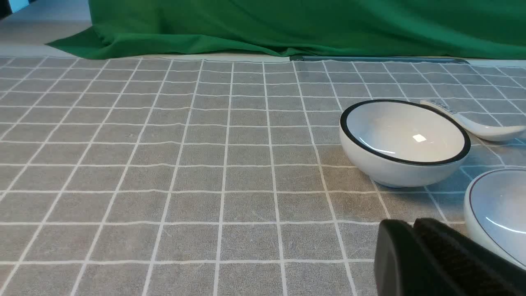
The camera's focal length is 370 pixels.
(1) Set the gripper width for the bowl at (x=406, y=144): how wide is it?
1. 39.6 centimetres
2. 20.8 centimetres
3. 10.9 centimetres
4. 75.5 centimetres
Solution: 3. 10.9 centimetres
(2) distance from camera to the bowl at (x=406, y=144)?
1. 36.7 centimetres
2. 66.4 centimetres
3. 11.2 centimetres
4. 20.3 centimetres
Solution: 1. 36.7 centimetres
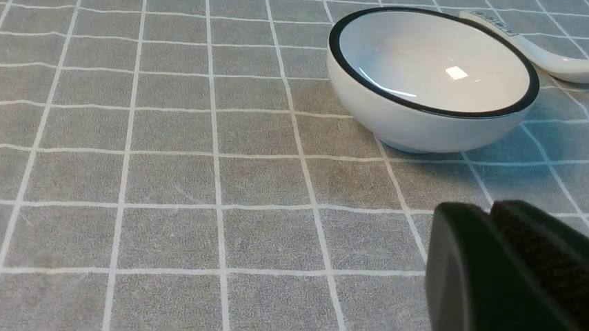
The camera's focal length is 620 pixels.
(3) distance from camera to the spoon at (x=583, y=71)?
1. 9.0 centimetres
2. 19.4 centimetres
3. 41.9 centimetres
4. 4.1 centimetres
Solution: 3. 41.9 centimetres
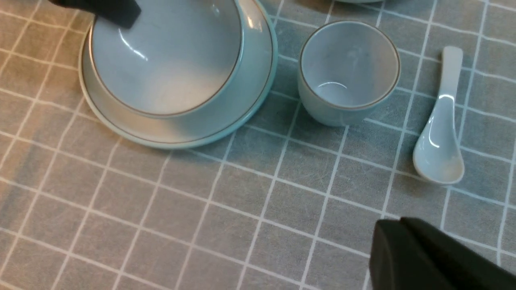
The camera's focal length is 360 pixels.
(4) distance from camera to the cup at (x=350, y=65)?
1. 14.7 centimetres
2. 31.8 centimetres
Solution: 2. 31.8 centimetres
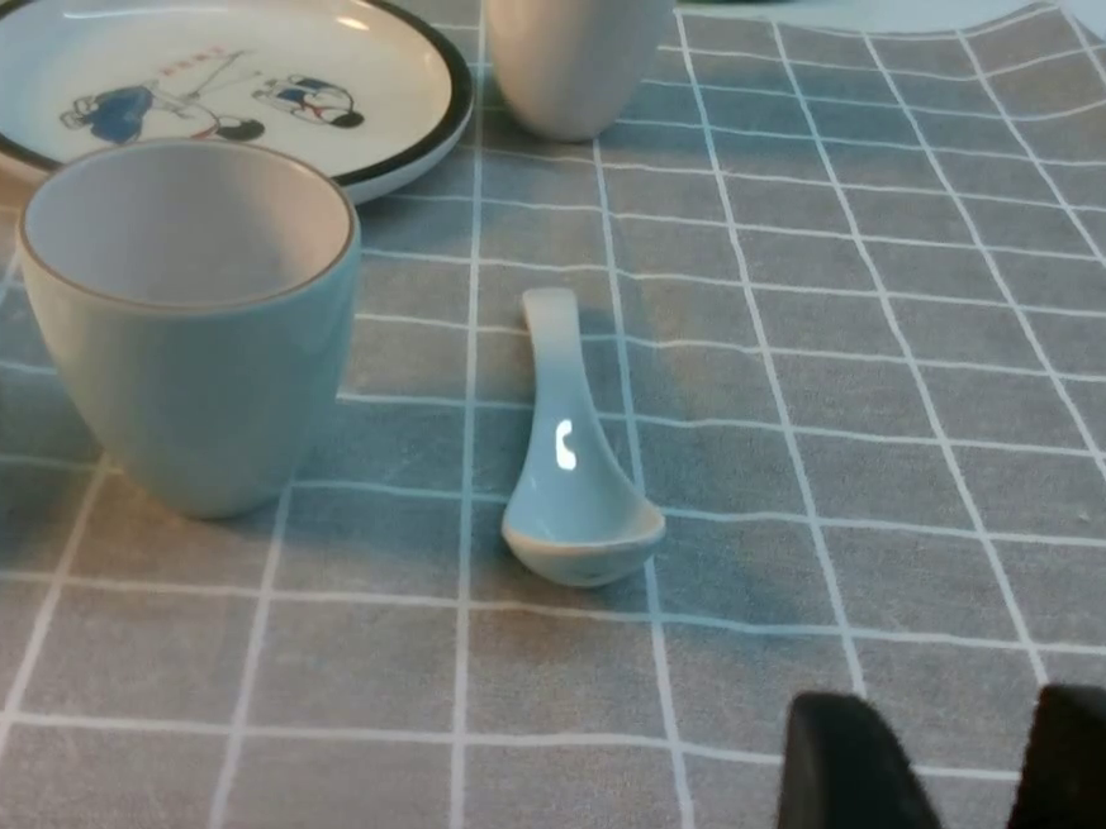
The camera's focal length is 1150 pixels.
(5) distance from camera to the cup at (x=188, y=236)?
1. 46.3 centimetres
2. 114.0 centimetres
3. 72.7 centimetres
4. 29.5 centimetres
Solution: 4. 29.5 centimetres
